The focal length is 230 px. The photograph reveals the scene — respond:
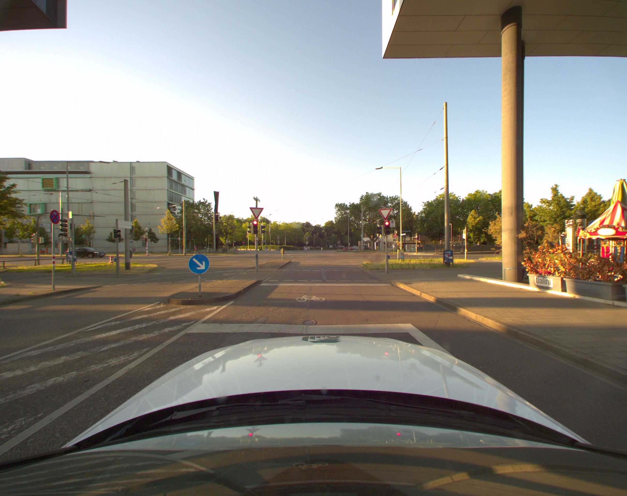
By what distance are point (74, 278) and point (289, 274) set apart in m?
12.5

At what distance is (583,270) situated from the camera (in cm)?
598

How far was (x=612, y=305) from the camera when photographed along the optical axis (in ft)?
17.7

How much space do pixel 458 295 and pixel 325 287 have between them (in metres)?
4.57

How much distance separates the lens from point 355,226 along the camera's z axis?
244 feet

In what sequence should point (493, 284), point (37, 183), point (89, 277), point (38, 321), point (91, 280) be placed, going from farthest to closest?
point (37, 183), point (89, 277), point (91, 280), point (493, 284), point (38, 321)

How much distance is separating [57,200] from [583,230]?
343ft

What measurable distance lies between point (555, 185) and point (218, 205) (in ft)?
237

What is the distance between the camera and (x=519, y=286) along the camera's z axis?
26.4 feet

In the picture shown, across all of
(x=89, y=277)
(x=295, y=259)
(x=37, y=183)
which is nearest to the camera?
(x=89, y=277)

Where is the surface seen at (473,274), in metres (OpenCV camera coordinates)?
(8.15, 1.43, 12.32)

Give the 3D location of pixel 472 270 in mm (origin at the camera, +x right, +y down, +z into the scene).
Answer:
(9480, 1429, 14381)

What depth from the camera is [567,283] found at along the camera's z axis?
647 cm

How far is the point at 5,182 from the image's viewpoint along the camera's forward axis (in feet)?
75.0

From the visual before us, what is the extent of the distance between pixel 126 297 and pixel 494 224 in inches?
584

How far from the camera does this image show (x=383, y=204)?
2629 inches

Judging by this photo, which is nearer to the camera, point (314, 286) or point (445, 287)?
point (445, 287)

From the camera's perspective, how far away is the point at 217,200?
7123 centimetres

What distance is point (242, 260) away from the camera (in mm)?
25940

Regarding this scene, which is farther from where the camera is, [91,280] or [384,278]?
[91,280]

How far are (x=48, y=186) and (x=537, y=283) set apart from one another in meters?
106

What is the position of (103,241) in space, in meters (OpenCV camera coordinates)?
(-62.69, -1.52, 68.70)

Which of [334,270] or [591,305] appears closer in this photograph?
[591,305]
